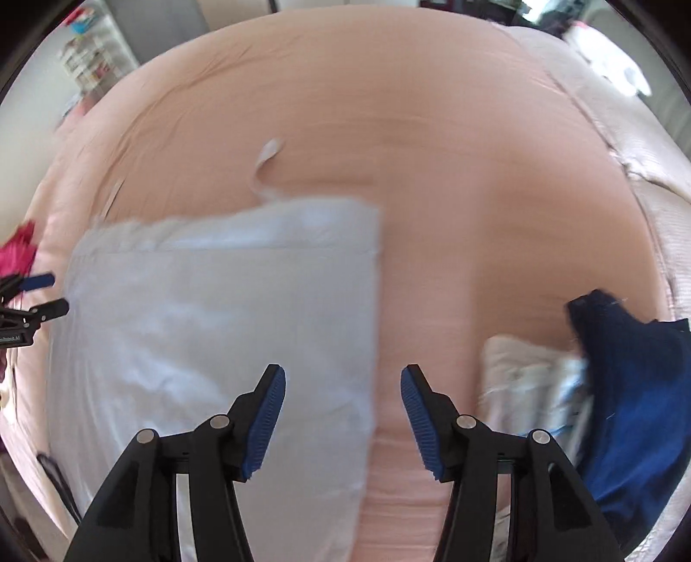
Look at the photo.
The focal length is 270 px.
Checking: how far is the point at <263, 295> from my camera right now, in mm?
approx. 204 mm

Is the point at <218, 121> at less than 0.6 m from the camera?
yes

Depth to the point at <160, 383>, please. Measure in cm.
approx. 20.2 cm

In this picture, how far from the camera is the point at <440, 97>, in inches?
approx. 8.9 in

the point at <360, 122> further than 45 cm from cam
no

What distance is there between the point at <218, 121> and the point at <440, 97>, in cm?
approx. 32.7 cm

